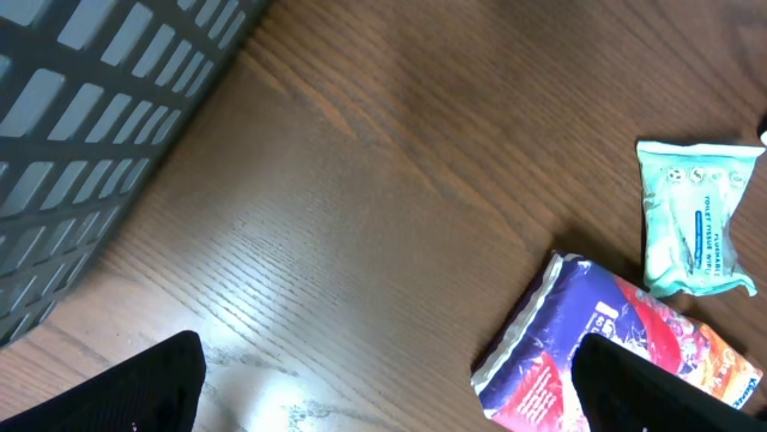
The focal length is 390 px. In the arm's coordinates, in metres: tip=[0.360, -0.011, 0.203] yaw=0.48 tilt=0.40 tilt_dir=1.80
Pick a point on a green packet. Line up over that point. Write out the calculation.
Green packet: pixel (696, 175)
Spot straight below the gripper: (356, 241)
Gap right in the picture ≈ 0.256 m
Gap up in the picture ≈ 0.054 m
Picture right, in the arm's axes = (cos(yaw), sin(yaw)) = (cos(0.48), sin(0.48)) = (0.887, 0.462)
Picture up, in the arm's axes = (-sin(yaw), cos(yaw)) = (-0.462, 0.887)
Move = gap right × picture right + gap up × picture up = 0.256 × (0.887, 0.462) + 0.054 × (-0.462, 0.887) = (0.202, 0.166) m
New position = tip + move = (0.360, -0.011) + (0.202, 0.166) = (0.562, 0.155) m
Distance to move = √(0.202² + 0.166²) = 0.261 m
Lined up before the move (within 0.02 m)? 0.261 ≥ 0.02, so no
